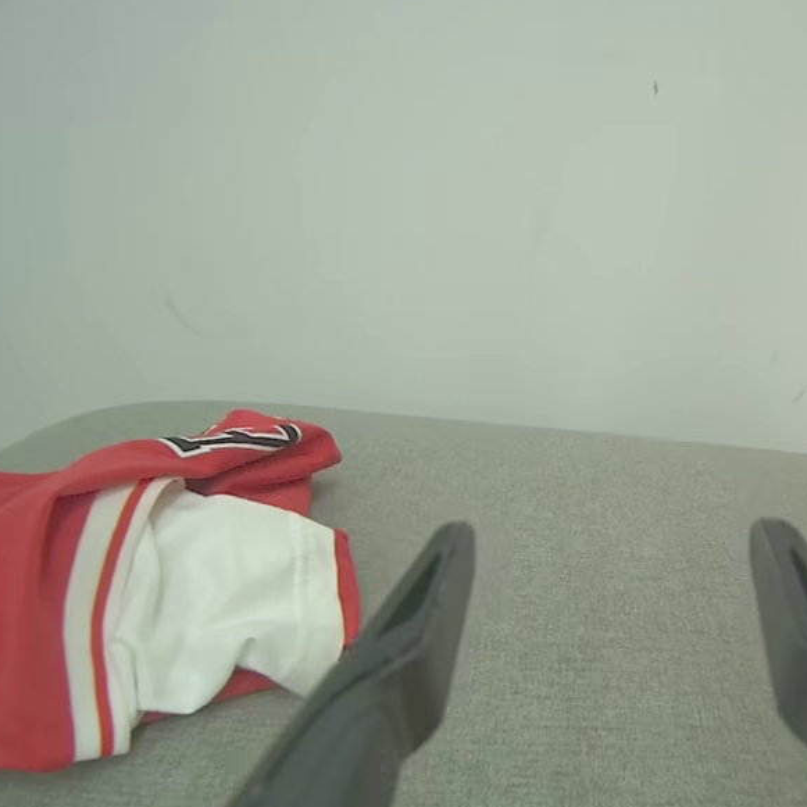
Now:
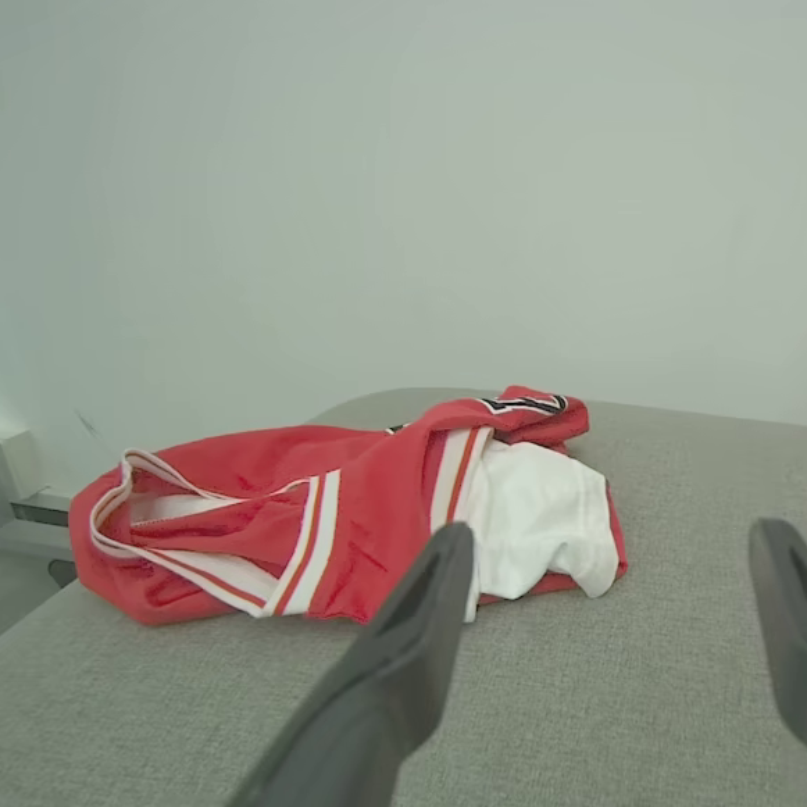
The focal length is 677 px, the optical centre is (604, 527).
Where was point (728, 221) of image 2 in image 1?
[524, 211]
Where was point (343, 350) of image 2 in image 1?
[80, 357]
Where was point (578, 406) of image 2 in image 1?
[318, 434]
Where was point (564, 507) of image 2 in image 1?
[272, 579]
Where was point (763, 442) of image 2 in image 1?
[555, 464]
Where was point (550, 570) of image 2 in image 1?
[240, 670]
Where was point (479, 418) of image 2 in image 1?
[153, 468]
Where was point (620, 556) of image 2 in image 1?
[352, 632]
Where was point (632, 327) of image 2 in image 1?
[427, 327]
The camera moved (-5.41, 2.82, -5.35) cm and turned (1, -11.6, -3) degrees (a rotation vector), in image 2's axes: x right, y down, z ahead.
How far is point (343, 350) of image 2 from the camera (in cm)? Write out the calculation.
Match in image 1: (80, 357)
Lens distortion: too large to triangulate
Depth ≈ 75.0 cm
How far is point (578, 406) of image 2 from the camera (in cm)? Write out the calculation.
Match in image 1: (318, 434)
Lens distortion: small
Without the rotation = (318, 434) rotated by (-1, 11.6, 3) degrees = (474, 441)
Parallax in x = 474 − 578 = -104 px
Pixels from centre = 474 − 604 = -130 px
Depth = (focal length × move right − pixels from centre × move ahead) / parallax = (677 × (-5.41) − (-130) × (-5.35)) / (-104) = (-3662.57 − 695.5) / (-104) = -4358.07 / (-104) = 41.9 cm
